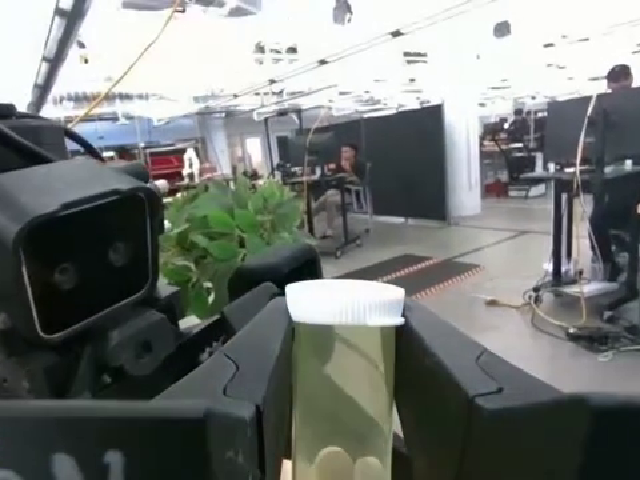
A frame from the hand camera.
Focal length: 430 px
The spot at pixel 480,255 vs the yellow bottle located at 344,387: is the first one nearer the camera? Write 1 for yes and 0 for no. 0
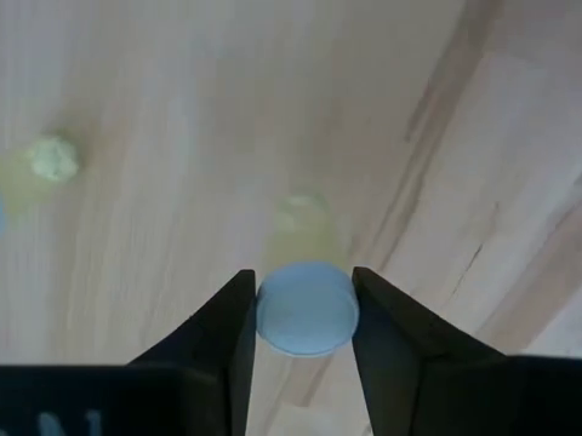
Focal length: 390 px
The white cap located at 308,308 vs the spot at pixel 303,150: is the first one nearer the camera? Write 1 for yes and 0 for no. 1
